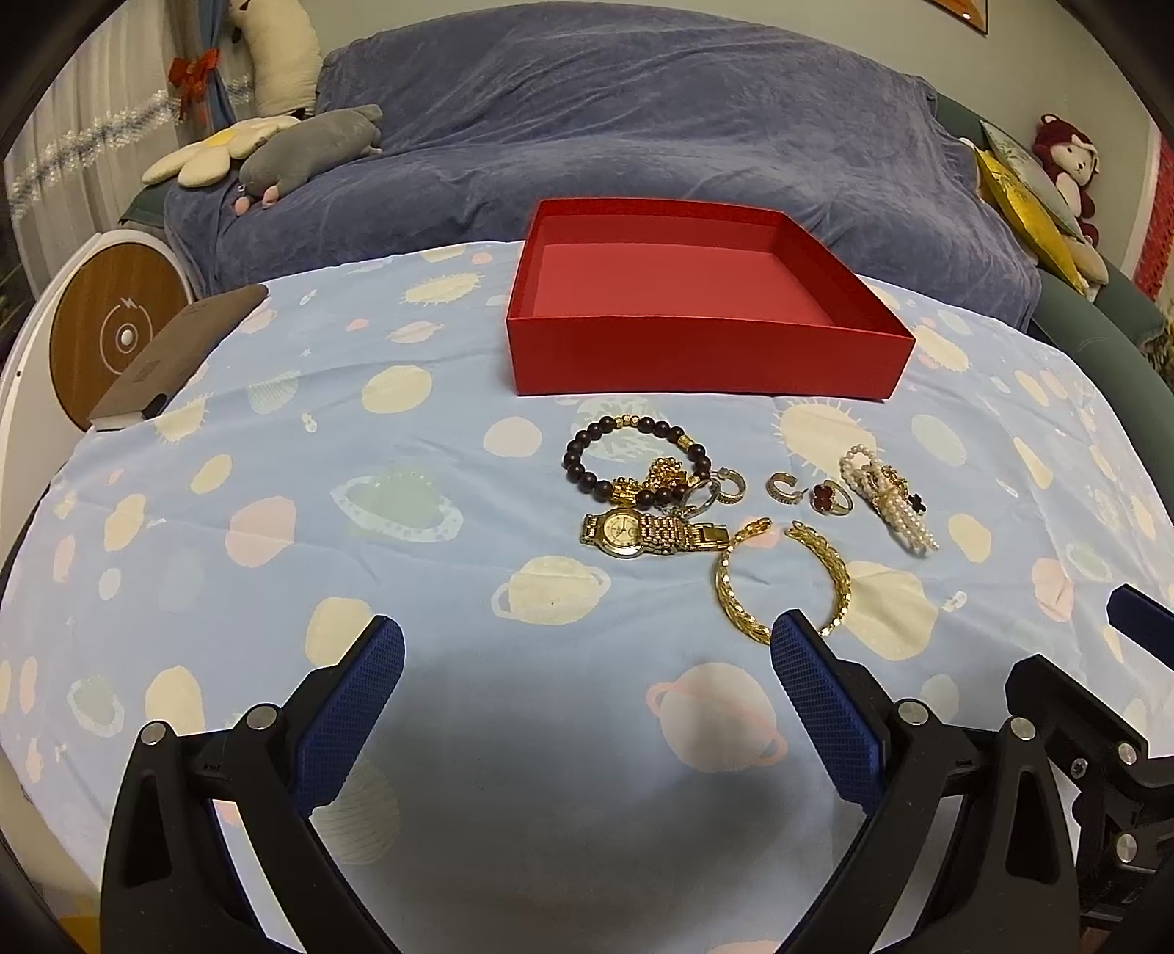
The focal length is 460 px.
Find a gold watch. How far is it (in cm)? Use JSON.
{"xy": [621, 531], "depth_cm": 18.6}
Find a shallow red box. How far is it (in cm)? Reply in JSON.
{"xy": [629, 293], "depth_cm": 32.5}
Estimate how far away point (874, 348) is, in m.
0.218
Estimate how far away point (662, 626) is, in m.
0.163
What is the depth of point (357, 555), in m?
0.180
